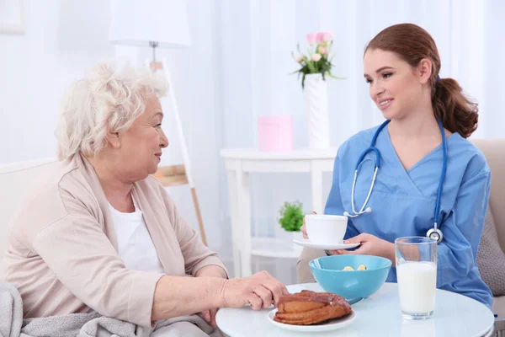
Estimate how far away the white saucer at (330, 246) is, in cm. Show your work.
Edges: (293, 240), (360, 246)
Actual size ≈ 14.4 cm
Size in pixels = √((360 - 293)² + (246 - 240)²) = 67 px
Focal length ≈ 630 px
Distance from the camera = focal length · actual size / size in pixels = 630 · 14.4 / 67 = 135.4 cm
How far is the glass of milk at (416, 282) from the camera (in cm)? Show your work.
Edges: (416, 236), (416, 319)
Actual size ≈ 15.1 cm
Size in pixels = 319 - 236 = 83 px
Distance from the camera = focal length · actual size / size in pixels = 630 · 15.1 / 83 = 114.6 cm
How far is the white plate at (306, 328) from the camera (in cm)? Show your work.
Edges: (267, 317), (355, 318)
Actual size ≈ 15.2 cm
Size in pixels = √((355 - 267)² + (318 - 317)²) = 88 px
Distance from the camera = focal length · actual size / size in pixels = 630 · 15.2 / 88 = 108.8 cm
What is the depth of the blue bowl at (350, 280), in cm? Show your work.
Edges: (309, 267), (391, 267)
Actual size ≈ 16.0 cm
Size in pixels = 391 - 309 = 82 px
Distance from the camera = focal length · actual size / size in pixels = 630 · 16.0 / 82 = 122.9 cm
